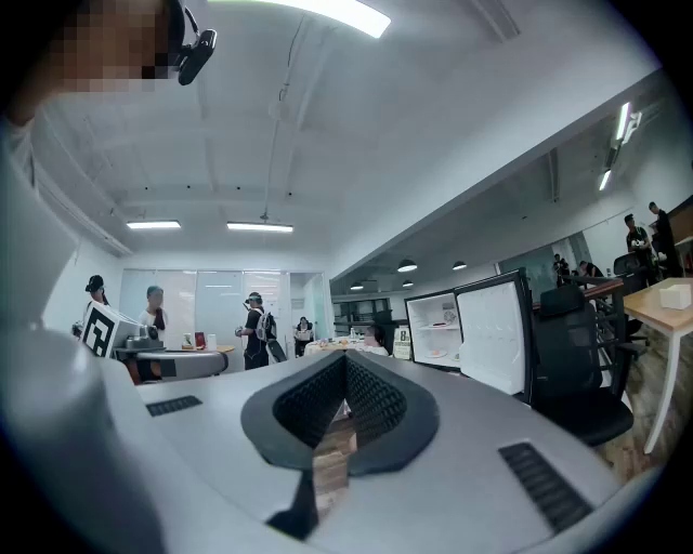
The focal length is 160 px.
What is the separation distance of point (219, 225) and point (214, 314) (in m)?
2.11

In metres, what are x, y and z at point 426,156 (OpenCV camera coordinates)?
(0.967, -1.443, 1.633)

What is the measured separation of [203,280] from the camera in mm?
3053

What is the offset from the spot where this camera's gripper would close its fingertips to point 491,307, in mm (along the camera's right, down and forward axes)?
(551, 74, 389)

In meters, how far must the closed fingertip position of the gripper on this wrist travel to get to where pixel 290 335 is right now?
4.02

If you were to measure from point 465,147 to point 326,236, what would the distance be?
3728mm

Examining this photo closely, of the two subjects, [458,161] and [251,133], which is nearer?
[458,161]

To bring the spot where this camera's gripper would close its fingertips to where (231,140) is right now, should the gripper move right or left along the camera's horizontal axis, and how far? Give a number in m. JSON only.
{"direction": "left", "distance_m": 1.756}

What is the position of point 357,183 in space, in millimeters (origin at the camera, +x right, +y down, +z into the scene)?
(220, -1821, 3026)

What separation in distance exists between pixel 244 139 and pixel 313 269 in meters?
3.15

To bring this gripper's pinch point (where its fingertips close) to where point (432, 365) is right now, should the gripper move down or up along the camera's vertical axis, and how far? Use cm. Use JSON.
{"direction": "down", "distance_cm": 50.5}

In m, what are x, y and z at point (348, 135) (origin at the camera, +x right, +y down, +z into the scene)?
(0.020, -2.184, 2.128)

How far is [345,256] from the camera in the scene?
3585mm

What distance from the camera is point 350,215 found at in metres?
3.37

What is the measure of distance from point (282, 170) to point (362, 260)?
2.25 m

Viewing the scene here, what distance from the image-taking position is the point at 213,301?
307.1cm

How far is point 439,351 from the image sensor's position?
1003mm

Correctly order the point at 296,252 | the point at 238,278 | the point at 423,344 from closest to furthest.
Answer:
1. the point at 423,344
2. the point at 238,278
3. the point at 296,252

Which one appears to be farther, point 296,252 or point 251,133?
point 296,252

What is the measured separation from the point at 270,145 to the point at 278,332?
3708 millimetres

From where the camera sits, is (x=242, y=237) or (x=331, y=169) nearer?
(x=331, y=169)

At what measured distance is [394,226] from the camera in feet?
7.28

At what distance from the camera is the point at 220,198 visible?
2673 millimetres

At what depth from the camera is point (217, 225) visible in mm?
3285

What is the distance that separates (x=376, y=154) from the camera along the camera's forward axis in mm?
2465

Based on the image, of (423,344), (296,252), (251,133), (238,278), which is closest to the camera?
(423,344)

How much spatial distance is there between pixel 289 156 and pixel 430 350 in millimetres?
3191
